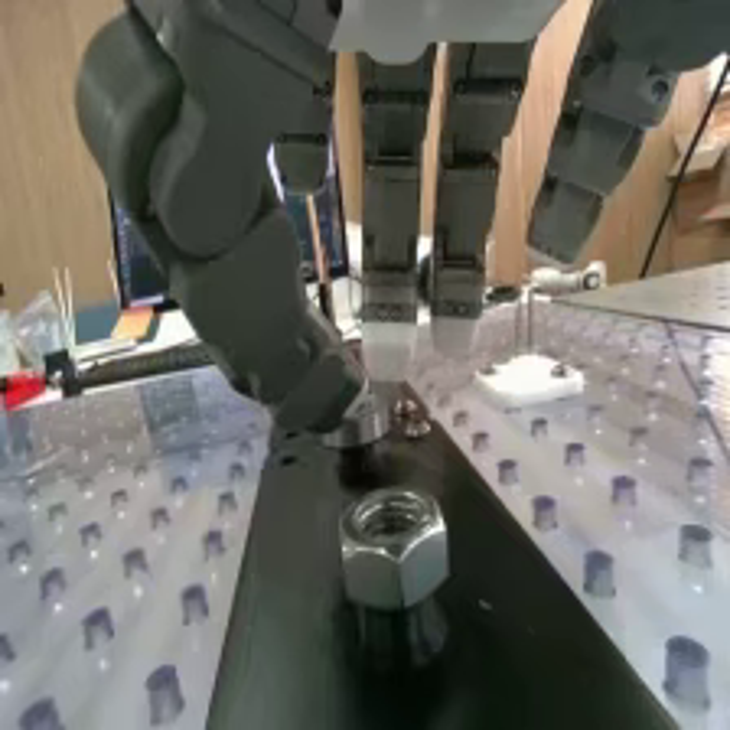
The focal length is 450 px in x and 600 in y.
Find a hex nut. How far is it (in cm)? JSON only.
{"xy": [392, 542], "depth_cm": 7.5}
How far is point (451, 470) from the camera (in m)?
0.138
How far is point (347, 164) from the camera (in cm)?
263.6
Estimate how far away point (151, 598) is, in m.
0.120
